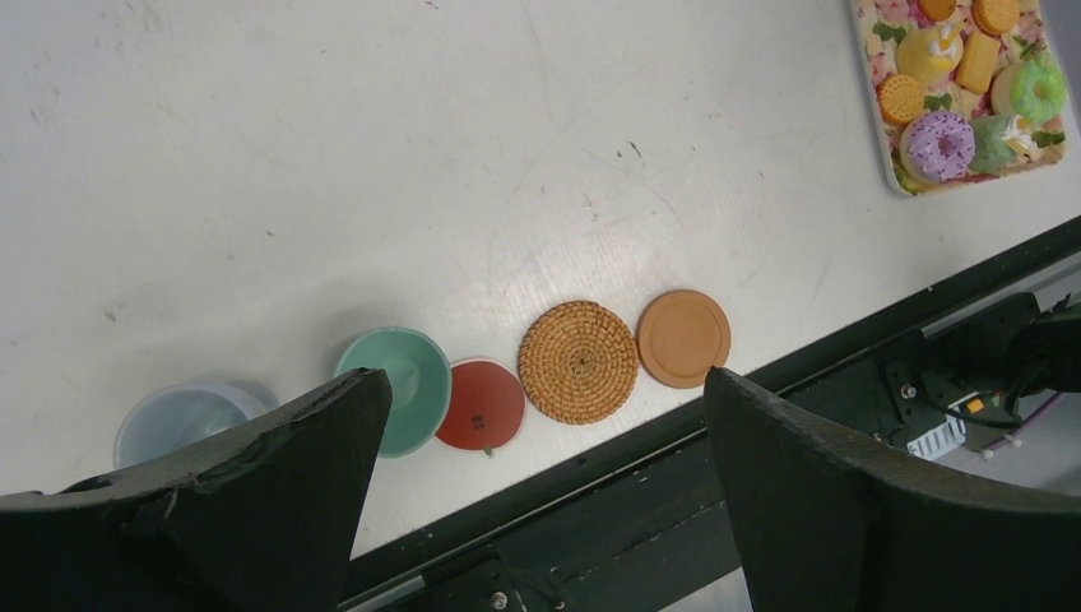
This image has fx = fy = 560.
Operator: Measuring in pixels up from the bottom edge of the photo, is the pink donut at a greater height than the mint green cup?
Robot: yes
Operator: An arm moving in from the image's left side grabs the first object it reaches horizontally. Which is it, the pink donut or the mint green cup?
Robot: the mint green cup
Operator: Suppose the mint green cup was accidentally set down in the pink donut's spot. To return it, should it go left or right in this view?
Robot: left
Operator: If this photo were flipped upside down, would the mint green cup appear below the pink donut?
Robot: no
